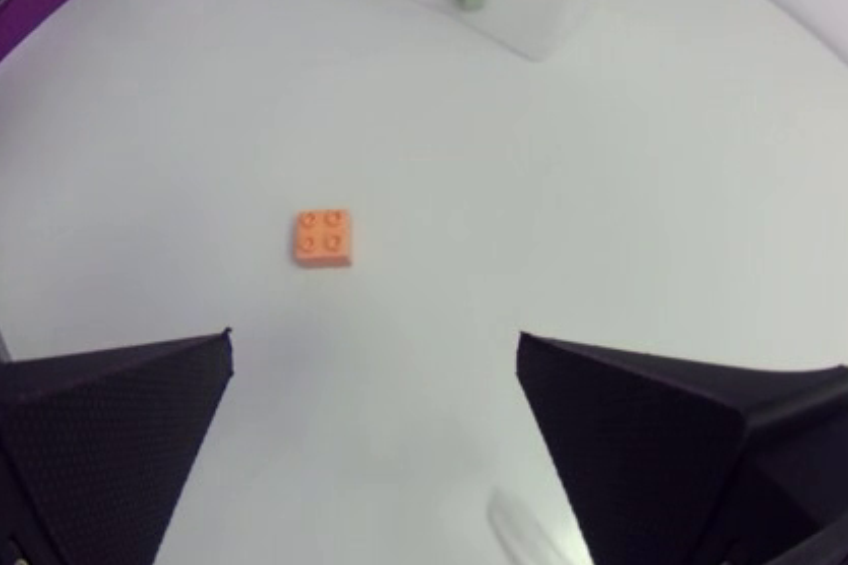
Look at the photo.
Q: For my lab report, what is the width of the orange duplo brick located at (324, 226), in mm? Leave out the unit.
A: 34
